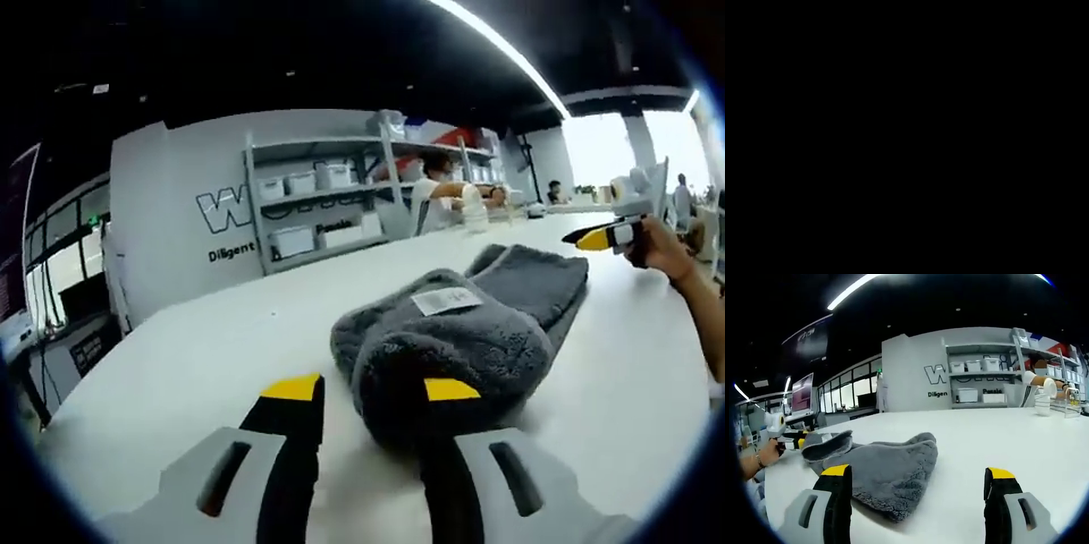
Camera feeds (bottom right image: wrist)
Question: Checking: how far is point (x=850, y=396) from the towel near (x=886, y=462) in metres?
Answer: 5.24m

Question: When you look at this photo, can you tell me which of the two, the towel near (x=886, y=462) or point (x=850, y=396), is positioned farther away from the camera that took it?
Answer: Point (x=850, y=396)

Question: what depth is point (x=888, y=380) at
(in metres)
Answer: 2.99m

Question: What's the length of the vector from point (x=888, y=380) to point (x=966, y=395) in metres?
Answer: 1.96m

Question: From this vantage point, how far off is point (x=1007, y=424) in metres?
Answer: 0.40m

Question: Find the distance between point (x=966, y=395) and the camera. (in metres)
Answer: 2.14m

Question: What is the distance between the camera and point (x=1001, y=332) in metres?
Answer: 1.85m

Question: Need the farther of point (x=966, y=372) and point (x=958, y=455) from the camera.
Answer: Point (x=966, y=372)

